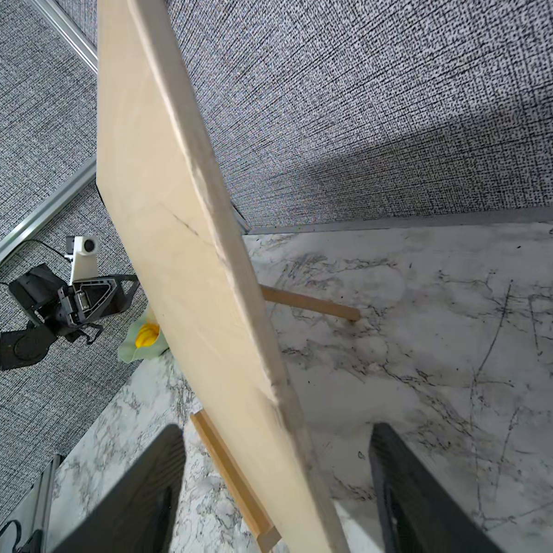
[request] What's the planar correction from the current tool axis to the pale board at x=139, y=49 in cm? Just the number. Use signs: + is right and down.
[reply] [-3.5, -9.9]
[request] Would the gripper still be short of the pale board at x=139, y=49 after advancing 1 cm in the direction it points? Answer yes or no.
[reply] Yes.
